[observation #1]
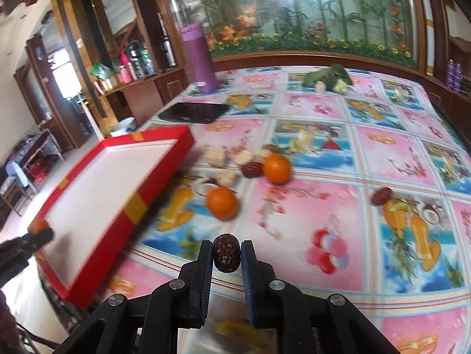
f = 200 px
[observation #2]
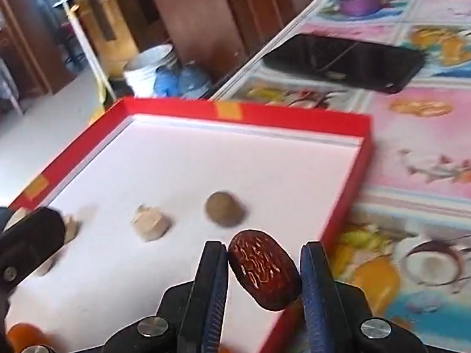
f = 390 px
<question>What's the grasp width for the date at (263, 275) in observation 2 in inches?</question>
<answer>0.7 in</answer>
